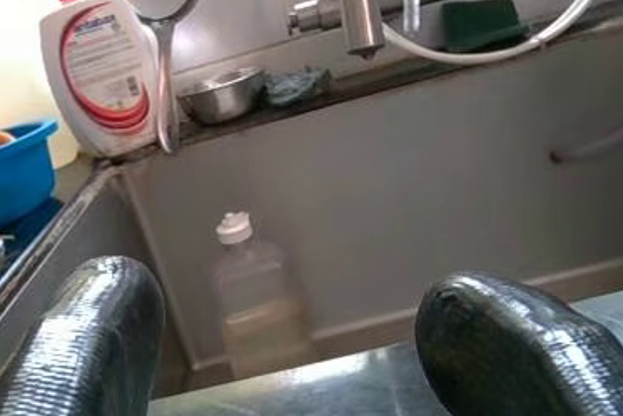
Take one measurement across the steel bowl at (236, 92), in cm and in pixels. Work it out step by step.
Physical size ≈ 7.2 cm
Opposite edges: (188, 111), (263, 82)
Size in the image = √((263 − 188)² + (111 − 82)²) = 80 px
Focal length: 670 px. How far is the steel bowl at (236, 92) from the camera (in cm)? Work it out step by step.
Distance = focal length × physical size / size in the image = 670 × 7.2 / 80 = 60.3 cm
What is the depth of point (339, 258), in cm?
64.4
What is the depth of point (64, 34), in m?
0.57
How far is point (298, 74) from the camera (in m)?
0.61
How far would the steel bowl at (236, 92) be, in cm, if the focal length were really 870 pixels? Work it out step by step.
Distance = focal length × physical size / size in the image = 870 × 7.2 / 80 = 78.3 cm
